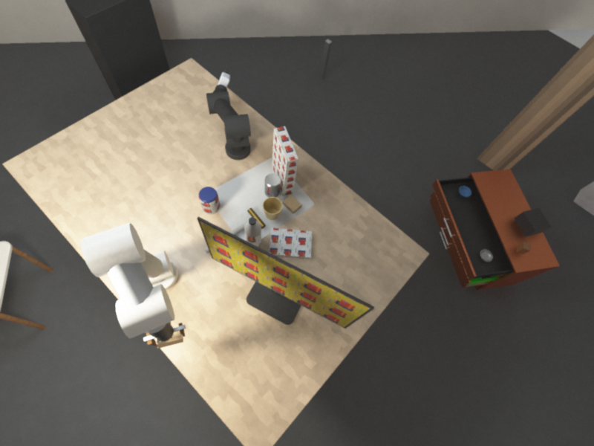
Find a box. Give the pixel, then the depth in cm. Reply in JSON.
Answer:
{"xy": [292, 204], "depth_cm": 162.5}

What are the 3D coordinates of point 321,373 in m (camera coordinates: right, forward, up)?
(0.097, 1.340, -0.589)

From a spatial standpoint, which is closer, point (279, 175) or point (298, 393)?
point (298, 393)

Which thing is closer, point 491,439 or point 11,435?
point 11,435

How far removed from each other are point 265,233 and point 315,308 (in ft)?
1.456

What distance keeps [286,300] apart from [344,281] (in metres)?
0.276

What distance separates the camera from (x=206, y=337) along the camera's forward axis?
1358 millimetres

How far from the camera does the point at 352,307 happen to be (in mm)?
1084

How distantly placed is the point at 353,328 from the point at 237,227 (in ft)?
2.190

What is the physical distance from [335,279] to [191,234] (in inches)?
26.55

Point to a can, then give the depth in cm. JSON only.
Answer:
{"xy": [272, 185], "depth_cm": 156.0}

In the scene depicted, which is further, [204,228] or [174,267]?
[174,267]

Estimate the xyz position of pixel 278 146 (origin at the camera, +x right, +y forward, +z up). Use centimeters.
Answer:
(-8.2, 148.9, 33.5)

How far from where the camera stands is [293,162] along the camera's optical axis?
1429 millimetres

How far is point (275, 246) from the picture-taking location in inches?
60.19

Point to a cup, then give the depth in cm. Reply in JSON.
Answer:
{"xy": [272, 207], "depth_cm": 162.4}

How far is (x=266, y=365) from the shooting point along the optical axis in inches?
52.52

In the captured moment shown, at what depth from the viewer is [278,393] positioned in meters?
1.295

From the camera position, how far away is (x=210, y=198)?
4.882ft

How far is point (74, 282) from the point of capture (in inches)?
90.82
